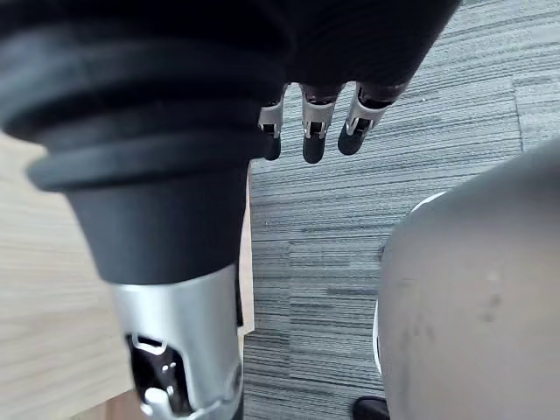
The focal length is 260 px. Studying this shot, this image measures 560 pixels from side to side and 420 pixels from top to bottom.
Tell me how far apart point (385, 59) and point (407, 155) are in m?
0.590

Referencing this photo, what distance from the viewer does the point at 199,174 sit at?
0.054 metres

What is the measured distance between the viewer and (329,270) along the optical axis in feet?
2.020

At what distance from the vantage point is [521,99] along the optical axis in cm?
53.1

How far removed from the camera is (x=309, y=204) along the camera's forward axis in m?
0.658

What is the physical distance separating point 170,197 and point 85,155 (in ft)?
0.054

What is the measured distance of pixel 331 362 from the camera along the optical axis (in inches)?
22.90

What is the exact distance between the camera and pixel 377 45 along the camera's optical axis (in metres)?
0.072

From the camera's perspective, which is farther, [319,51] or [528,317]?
[528,317]

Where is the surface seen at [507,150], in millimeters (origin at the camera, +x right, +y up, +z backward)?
(475, 141, -527)

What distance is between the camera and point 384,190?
601mm

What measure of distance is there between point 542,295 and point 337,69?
0.377 ft

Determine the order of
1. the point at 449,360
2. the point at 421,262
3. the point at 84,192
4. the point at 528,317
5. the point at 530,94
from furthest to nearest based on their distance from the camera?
the point at 530,94, the point at 421,262, the point at 449,360, the point at 528,317, the point at 84,192

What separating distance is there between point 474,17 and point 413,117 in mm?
267

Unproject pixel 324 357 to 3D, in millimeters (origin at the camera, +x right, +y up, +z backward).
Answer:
(115, -307, -589)

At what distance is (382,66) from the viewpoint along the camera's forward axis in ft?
0.274

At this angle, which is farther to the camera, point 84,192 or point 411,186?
point 411,186

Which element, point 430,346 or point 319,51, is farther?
point 430,346

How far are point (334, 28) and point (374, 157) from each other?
1.996 ft

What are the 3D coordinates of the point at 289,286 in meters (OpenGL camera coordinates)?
(0.040, -0.162, -0.644)

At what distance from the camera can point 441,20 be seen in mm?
64

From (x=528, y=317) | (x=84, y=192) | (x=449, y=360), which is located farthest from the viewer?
(x=449, y=360)

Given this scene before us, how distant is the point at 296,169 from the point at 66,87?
660mm
